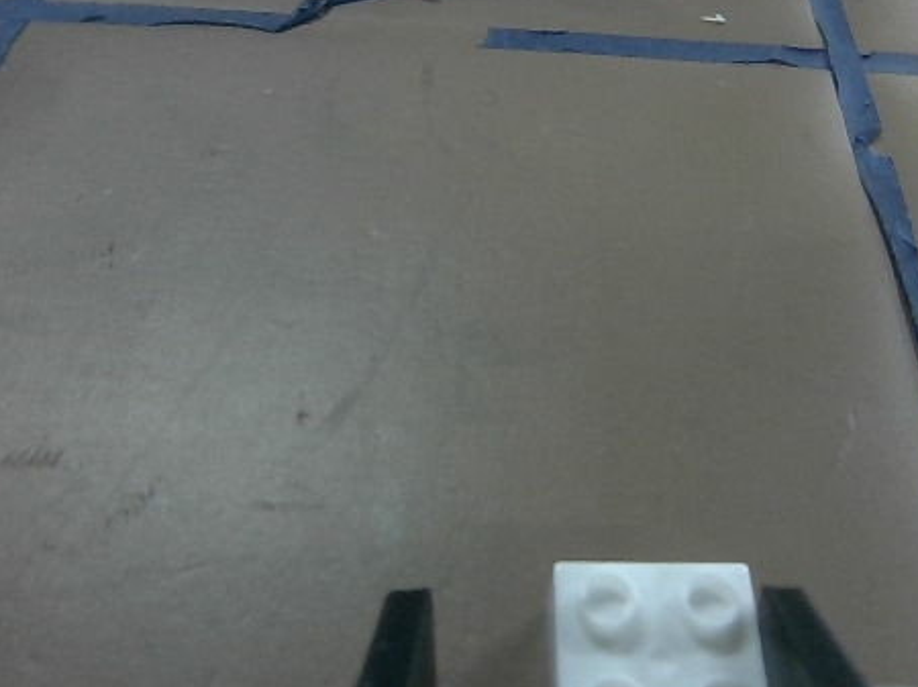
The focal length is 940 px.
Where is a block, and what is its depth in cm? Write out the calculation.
Position in the image: (657, 685)
Endpoints: (555, 675), (763, 675)
Size in pixels = 763 - 555 = 208 px
Real size ≈ 3.1 cm
Distance = focal length * real size / size in pixels = 940 * 3.1 / 208 = 14.0 cm
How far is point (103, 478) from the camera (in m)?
0.180
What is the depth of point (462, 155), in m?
0.243
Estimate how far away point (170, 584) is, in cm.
16.7
